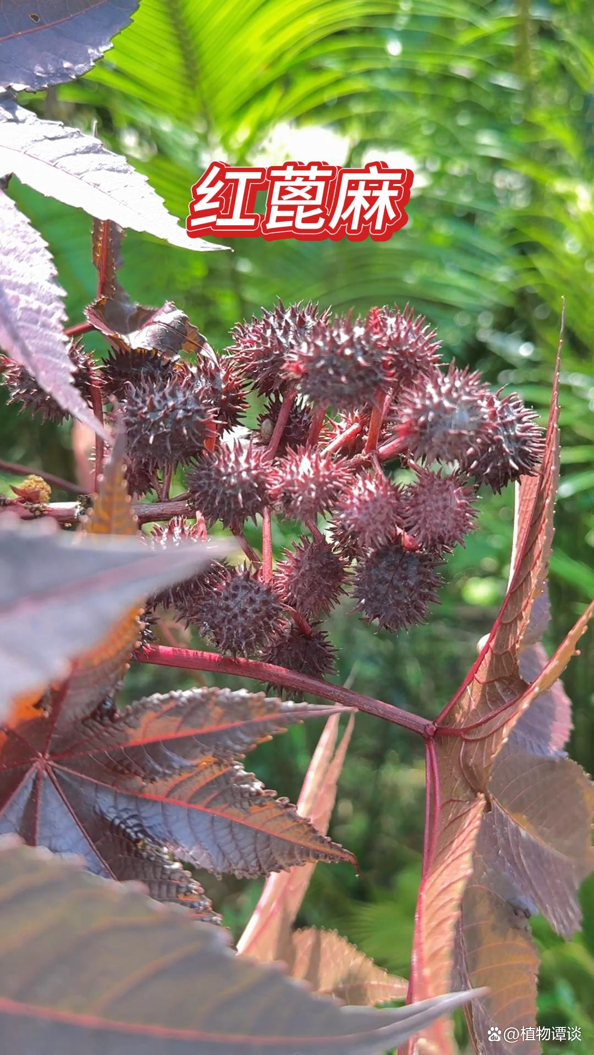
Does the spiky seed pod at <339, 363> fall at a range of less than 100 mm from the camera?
No
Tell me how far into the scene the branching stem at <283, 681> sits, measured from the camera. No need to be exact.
268 mm
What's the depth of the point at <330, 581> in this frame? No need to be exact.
278 mm
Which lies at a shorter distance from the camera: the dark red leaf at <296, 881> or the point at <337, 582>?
The point at <337, 582>
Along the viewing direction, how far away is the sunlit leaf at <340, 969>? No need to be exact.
298 mm
